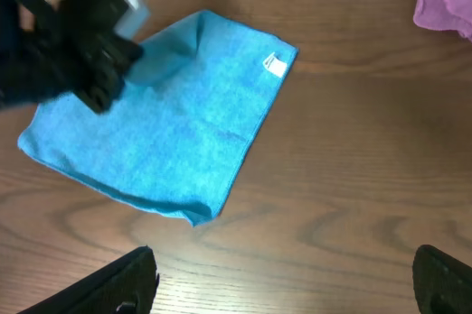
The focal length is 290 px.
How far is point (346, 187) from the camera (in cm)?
36.5
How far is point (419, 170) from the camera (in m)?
0.361
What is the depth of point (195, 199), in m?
0.378
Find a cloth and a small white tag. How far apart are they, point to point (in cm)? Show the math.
Cloth: at (155, 152), depth ~ 39.4 cm
Small white tag: at (274, 64), depth ~ 39.7 cm
Gap across the image ~ 20.0 cm
Depth gap = 39.7 - 39.4 = 0.3 cm
Distance = sqrt(gap across the image**2 + depth gap**2) = sqrt(20.0**2 + 0.3**2) = 20.0 cm
